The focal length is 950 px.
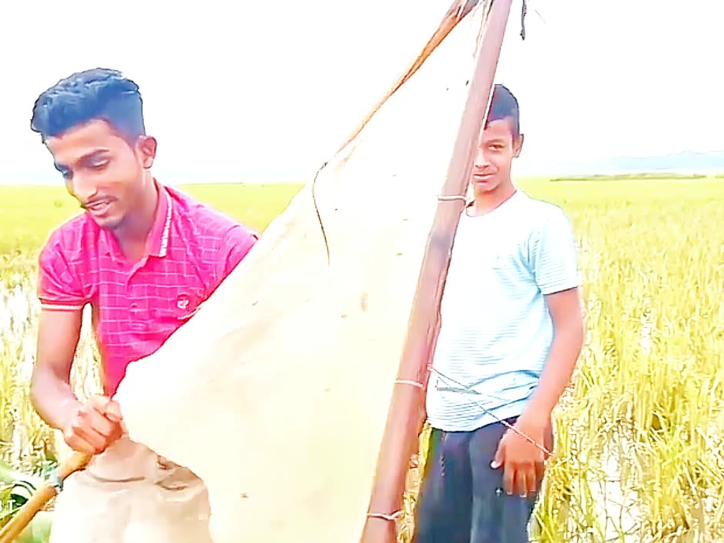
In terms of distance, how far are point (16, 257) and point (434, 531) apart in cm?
61

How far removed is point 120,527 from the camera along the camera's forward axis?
107 cm

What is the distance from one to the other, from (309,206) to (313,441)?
24 cm

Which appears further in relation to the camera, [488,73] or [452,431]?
[452,431]

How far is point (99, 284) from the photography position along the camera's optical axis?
1066 millimetres

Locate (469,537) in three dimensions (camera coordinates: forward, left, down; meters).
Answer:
(1.13, -0.13, 0.32)

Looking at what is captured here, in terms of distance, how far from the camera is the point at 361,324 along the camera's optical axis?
3.12 ft

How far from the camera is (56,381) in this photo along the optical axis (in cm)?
112

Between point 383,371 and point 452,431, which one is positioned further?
point 452,431

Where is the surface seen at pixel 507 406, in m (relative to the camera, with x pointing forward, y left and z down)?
(1.07, -0.16, 0.15)

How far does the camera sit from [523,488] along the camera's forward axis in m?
1.10

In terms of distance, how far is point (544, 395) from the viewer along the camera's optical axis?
3.48 feet

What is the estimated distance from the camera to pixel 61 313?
3.58 ft

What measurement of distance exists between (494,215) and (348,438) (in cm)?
30

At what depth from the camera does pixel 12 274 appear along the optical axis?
3.80 feet

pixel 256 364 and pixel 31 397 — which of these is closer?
pixel 256 364

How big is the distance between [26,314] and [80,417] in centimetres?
20

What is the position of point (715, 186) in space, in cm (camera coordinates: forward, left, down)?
(111, -41, -10)

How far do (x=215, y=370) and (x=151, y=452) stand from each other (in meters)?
0.15

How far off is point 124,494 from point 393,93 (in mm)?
536

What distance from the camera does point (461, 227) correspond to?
107 cm
